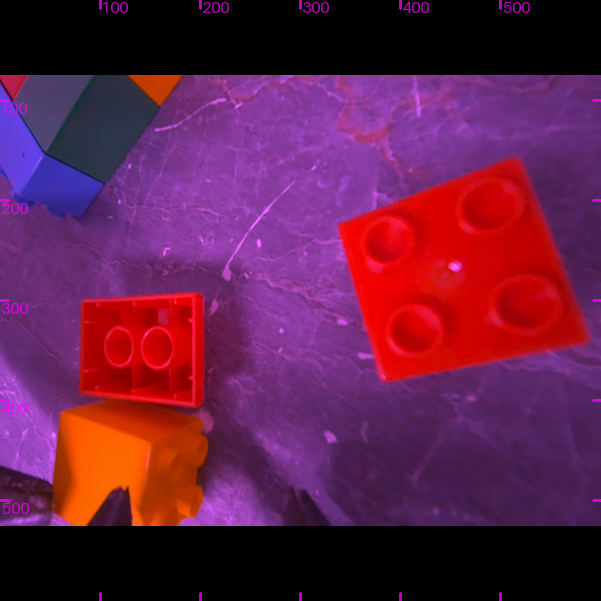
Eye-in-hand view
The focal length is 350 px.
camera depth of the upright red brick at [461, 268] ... 0.071 m.
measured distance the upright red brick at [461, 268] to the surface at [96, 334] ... 0.108 m.
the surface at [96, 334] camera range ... 0.112 m.
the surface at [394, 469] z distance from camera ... 0.109 m.
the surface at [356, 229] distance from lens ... 0.077 m.
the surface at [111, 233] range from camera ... 0.138 m.
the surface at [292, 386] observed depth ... 0.117 m.
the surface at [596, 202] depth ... 0.104 m.
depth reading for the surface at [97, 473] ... 0.095 m.
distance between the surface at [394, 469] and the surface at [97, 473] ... 0.087 m.
